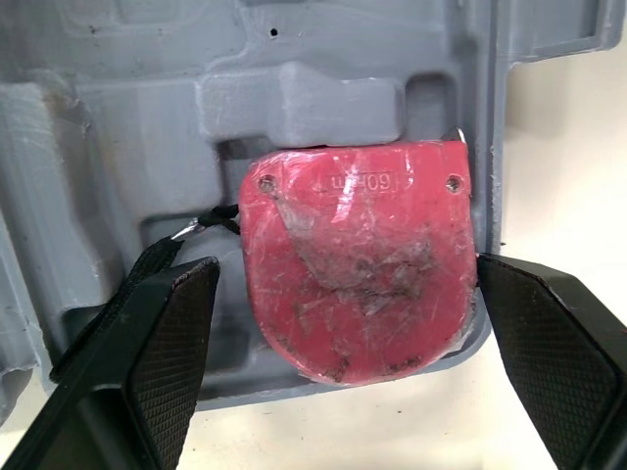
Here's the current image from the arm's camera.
Question: Looking at this photo, what's the depth of the surface at (565, 236) in inches?
Answer: I'd say 5 inches.

Question: Looking at this photo, what's the depth of the red tape measure located at (358, 265) in inches?
Answer: I'd say 4 inches.

Question: Looking at this photo, what's the depth of the surface at (318, 439) in inches?
Answer: I'd say 5 inches.

Question: Looking at this photo, what's the depth of the surface at (107, 45) in inches?
Answer: I'd say 3 inches.

Question: Looking at this photo, what's the depth of the surface at (275, 269) in inches?
Answer: I'd say 4 inches.

Question: Looking at this photo, what's the depth of the surface at (56, 369) in inches?
Answer: I'd say 4 inches.

